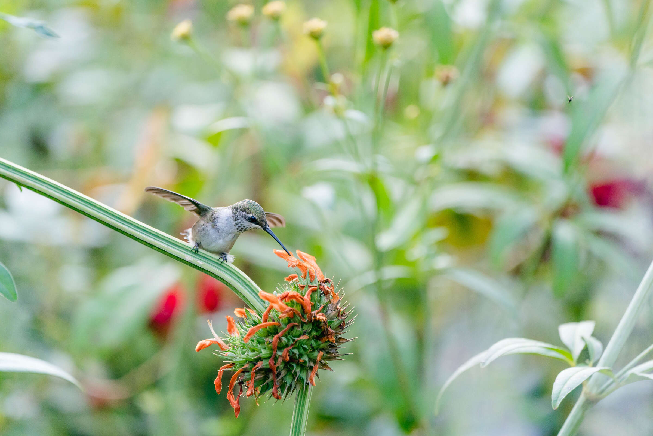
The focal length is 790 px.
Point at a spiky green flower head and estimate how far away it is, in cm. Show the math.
Position in the image: (284, 336)
Endpoints: (227, 396), (332, 282)
Span in the image = √((332 − 227)² + (396 − 282)²) = 155 px
True span ≈ 6.7 cm
Distance = focal length × true span ÷ span in the image = 790 × 6.7 ÷ 155 = 34.1 cm
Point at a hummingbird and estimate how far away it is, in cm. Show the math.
Position in the image: (222, 223)
Endpoints: (145, 190), (291, 254)
Span in the image = √((291 − 145)² + (254 − 190)²) = 159 px
True span ≈ 7.7 cm
Distance = focal length × true span ÷ span in the image = 790 × 7.7 ÷ 159 = 38.3 cm
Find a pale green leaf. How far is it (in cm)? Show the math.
Position in the image: (473, 197)
Endpoints: (430, 197), (518, 198)
Span in the image = √((518 − 430)² + (198 − 197)²) = 88 px
True span ≈ 6.7 cm
Distance = focal length × true span ÷ span in the image = 790 × 6.7 ÷ 88 = 60.1 cm
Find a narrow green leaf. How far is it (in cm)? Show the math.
Position in the image: (591, 111)
Endpoints: (565, 170), (618, 63)
Span in the image = √((618 − 565)² + (170 − 63)²) = 119 px
True span ≈ 7.1 cm
Distance = focal length × true span ÷ span in the image = 790 × 7.1 ÷ 119 = 47.1 cm
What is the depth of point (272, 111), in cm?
66.0
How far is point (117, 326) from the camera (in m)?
0.582
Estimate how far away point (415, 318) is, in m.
0.629
